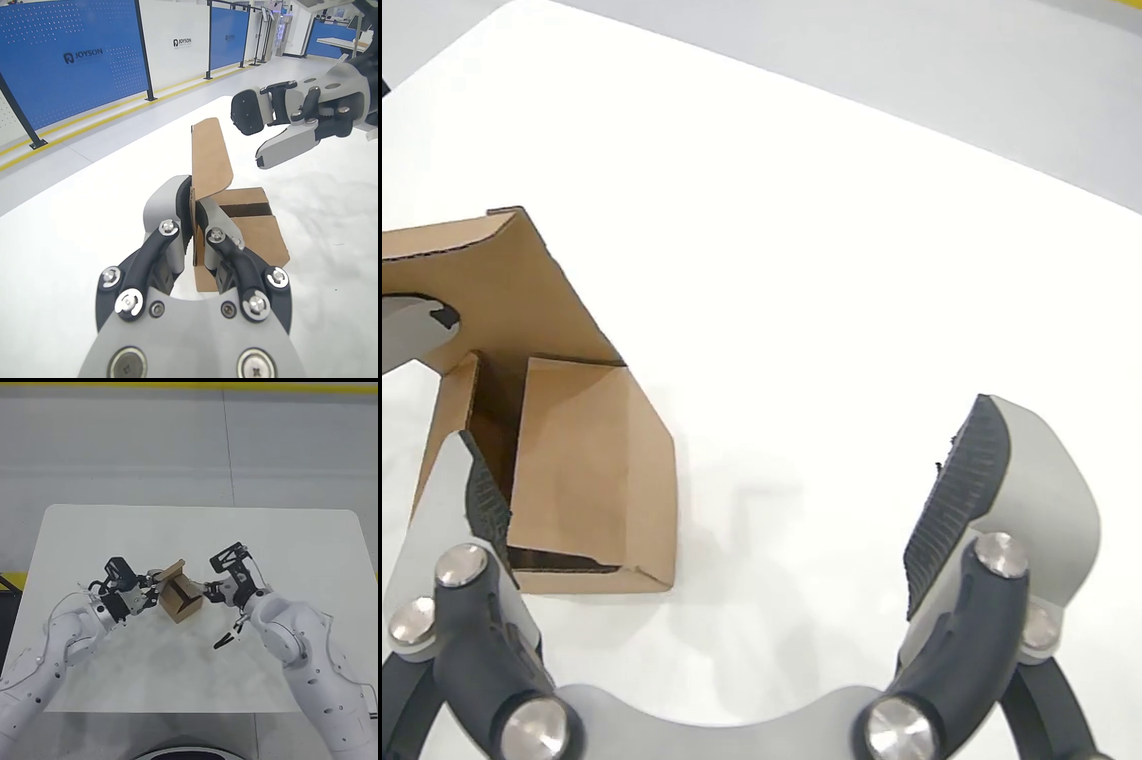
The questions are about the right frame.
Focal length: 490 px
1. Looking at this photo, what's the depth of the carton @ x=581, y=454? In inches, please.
6.7 in
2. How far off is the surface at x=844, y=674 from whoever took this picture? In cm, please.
21.4 cm
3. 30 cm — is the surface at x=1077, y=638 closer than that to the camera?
Yep
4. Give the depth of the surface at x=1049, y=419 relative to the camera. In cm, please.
25.7 cm
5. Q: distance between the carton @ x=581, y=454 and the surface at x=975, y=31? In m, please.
1.689 m
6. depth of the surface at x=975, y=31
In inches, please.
54.1 in
